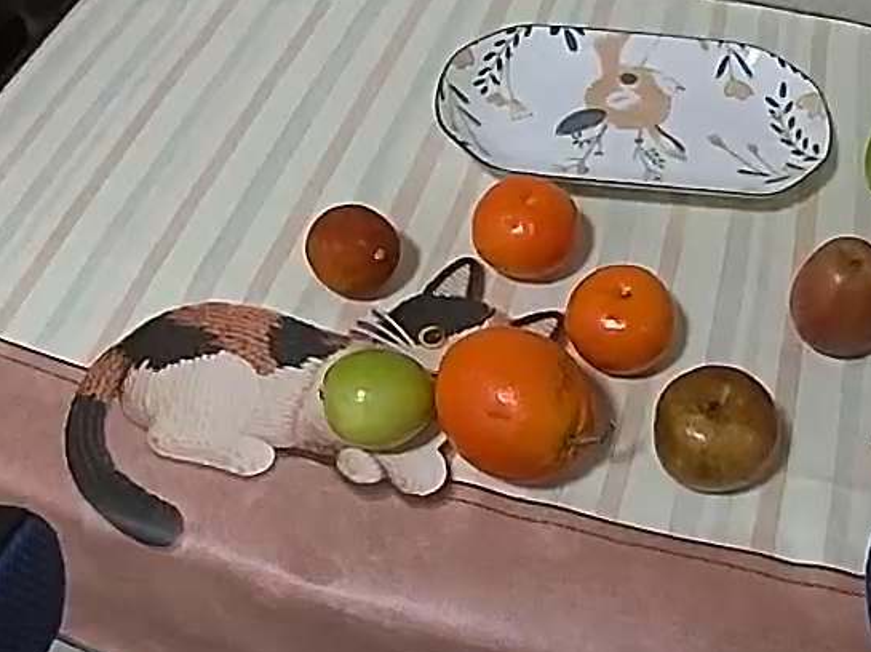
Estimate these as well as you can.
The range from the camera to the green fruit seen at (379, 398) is 20 inches.
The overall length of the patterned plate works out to 11 inches.
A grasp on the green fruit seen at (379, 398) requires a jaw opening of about 2 inches.
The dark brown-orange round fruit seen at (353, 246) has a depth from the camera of 22 inches.
